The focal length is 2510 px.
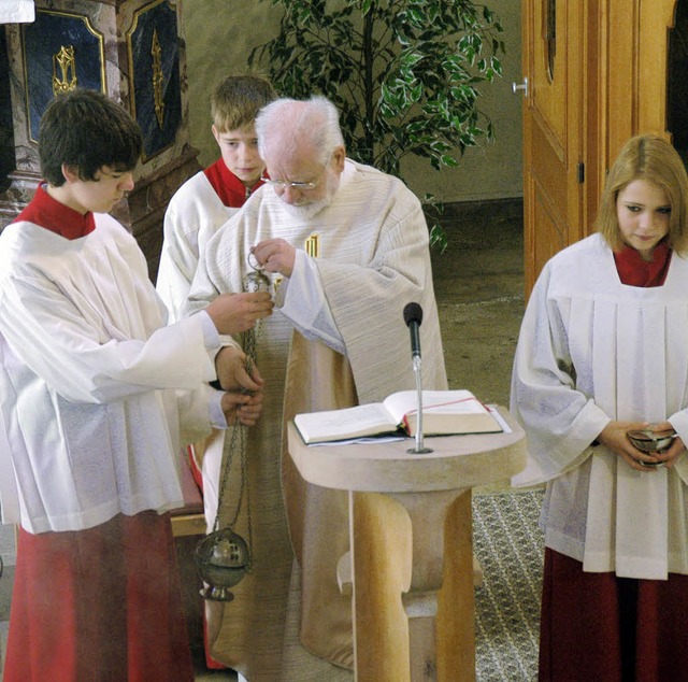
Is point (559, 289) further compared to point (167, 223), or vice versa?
point (167, 223)

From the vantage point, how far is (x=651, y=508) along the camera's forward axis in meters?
6.43

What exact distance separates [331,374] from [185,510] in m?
1.26

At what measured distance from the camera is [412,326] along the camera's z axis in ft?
15.6

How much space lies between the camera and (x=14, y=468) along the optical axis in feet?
19.8

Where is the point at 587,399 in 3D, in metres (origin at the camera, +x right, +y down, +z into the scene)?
(0.63, 0.15, 6.45)

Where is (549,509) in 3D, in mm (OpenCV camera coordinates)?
(549, 449, 6695)

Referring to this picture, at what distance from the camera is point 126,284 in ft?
20.7

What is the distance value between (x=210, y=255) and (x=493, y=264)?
456 inches

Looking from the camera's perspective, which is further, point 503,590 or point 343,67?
point 343,67

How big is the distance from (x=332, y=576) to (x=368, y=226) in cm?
99

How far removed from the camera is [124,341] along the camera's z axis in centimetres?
599

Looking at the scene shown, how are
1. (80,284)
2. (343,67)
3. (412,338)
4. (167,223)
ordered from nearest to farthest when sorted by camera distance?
(412,338) → (80,284) → (167,223) → (343,67)

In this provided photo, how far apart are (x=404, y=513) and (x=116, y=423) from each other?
1.47 m

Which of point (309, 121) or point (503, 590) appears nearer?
point (309, 121)

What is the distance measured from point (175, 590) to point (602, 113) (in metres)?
3.82

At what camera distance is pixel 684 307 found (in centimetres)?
631

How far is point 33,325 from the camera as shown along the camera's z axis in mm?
5762

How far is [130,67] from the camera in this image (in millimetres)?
11616

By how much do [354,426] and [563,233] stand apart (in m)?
5.98

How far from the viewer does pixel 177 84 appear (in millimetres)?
12944

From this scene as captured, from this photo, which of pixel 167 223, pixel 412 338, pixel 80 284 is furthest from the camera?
pixel 167 223

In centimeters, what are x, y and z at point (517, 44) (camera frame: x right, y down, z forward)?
(135, -231, 1955)
